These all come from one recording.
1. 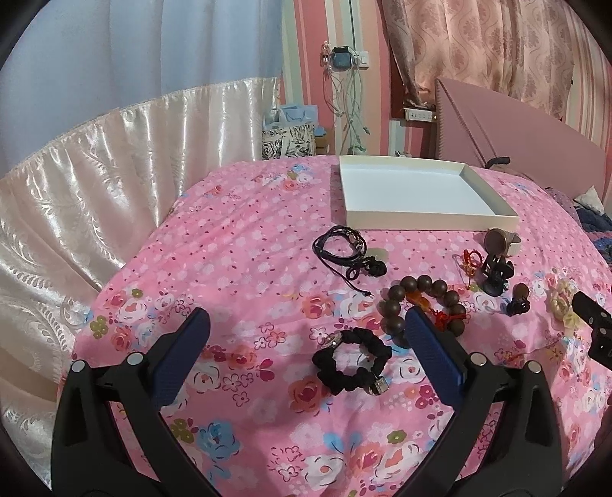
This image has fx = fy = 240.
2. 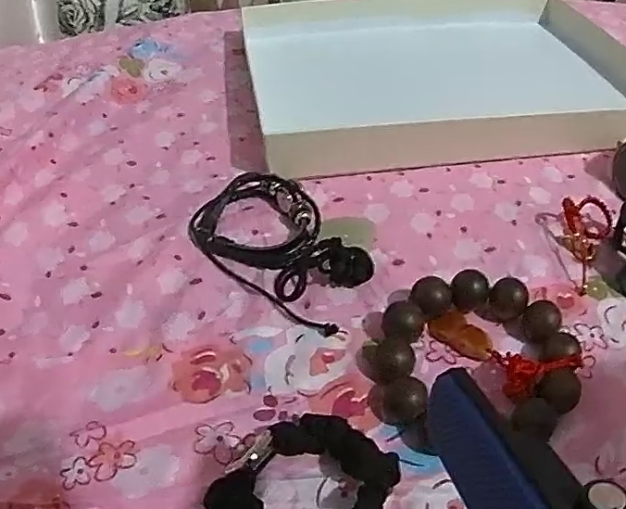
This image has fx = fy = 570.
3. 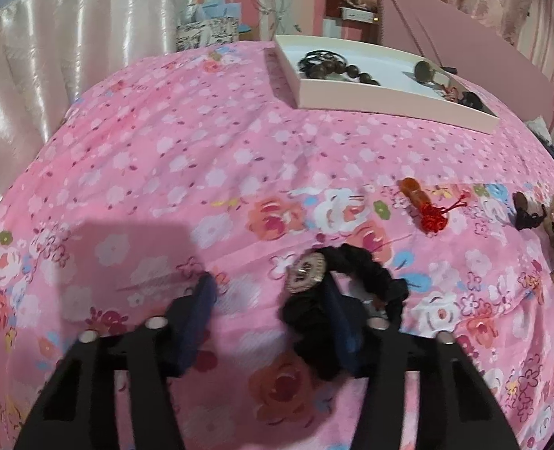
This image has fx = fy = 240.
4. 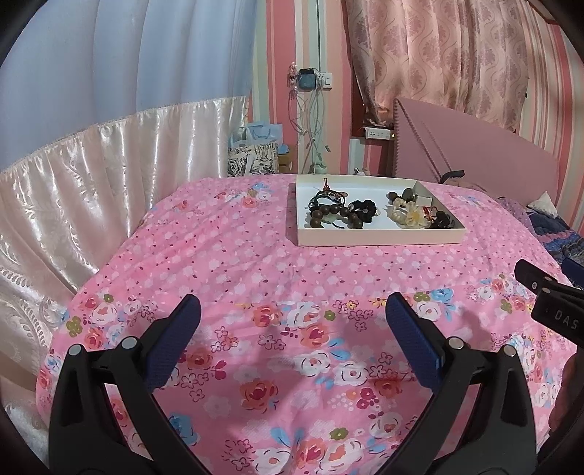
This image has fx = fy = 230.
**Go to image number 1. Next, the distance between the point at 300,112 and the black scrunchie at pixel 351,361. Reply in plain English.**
Straight-line distance, the point at 300,112 to the black scrunchie at pixel 351,361: 112.4 cm.

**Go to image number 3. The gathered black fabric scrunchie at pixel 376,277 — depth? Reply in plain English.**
The gathered black fabric scrunchie at pixel 376,277 lies at roughly 11.2 cm from the camera.

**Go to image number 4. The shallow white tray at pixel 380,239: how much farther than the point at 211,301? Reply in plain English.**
The shallow white tray at pixel 380,239 is more remote from the camera than the point at 211,301 by 8.7 cm.

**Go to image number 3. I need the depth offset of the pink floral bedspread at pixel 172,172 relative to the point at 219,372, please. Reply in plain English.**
With the point at 219,372 set to zero depth, the pink floral bedspread at pixel 172,172 sits at 7.3 cm.

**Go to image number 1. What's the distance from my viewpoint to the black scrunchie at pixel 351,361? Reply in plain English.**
The z-distance from the camera to the black scrunchie at pixel 351,361 is 19.3 cm.

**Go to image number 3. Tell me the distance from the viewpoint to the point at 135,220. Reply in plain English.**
The point at 135,220 is at a depth of 14.3 cm.

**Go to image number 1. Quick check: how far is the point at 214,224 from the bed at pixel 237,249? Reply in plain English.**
From the point at 214,224 to the bed at pixel 237,249 it is 8.5 cm.

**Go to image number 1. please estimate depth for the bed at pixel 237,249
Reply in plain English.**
The depth of the bed at pixel 237,249 is 32.4 cm.

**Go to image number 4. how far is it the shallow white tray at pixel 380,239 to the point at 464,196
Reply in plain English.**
The Euclidean distance from the shallow white tray at pixel 380,239 to the point at 464,196 measures 43.6 cm.

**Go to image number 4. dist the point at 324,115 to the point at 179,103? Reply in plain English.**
distance from the point at 324,115 to the point at 179,103 is roughly 83.2 cm

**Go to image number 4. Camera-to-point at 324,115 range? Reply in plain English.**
The point at 324,115 lies at roughly 109.8 cm from the camera.

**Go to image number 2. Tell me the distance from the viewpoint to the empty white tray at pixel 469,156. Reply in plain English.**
The range from the camera to the empty white tray at pixel 469,156 is 35.6 cm.

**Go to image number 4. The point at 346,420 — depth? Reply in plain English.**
By my estimate, the point at 346,420 is 14.5 cm from the camera.

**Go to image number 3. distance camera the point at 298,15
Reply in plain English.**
The point at 298,15 has a depth from the camera of 77.9 cm.

